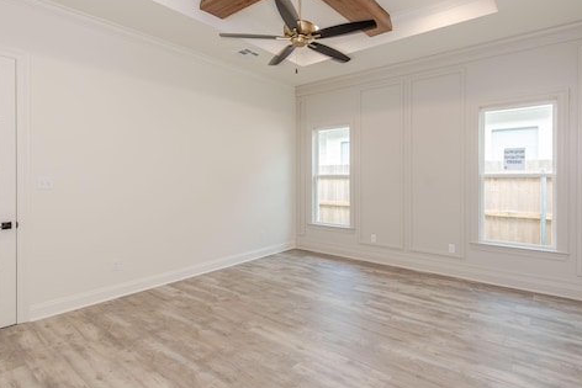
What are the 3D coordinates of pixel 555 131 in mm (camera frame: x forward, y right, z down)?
(3644, 3139, -752)

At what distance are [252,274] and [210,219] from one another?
1.00m

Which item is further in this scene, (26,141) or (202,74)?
(202,74)

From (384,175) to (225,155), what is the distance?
2511 millimetres

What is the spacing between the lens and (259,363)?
8.00 ft

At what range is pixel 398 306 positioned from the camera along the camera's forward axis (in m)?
3.43

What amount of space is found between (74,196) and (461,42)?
492 centimetres

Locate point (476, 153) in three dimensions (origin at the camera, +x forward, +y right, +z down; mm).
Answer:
(4156, 2486, -552)

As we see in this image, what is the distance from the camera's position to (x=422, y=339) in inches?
108

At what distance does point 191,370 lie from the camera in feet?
7.82

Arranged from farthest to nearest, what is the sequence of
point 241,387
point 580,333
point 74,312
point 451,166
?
point 451,166 → point 74,312 → point 580,333 → point 241,387

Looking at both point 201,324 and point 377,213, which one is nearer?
point 201,324

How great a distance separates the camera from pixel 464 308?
11.0 feet

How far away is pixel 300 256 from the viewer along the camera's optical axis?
5567mm

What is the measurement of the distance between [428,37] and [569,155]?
7.00 feet

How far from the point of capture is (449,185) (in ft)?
14.4

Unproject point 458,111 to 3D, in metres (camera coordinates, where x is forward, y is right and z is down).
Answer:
(4.27, 2.31, -1.15)

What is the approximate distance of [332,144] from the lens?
5.97m

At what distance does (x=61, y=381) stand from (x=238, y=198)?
318 cm

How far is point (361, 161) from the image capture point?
5256 millimetres

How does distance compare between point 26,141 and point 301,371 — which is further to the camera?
point 26,141

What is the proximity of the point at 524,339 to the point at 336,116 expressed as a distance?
13.3ft

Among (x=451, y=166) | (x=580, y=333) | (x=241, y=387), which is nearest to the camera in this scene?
(x=241, y=387)
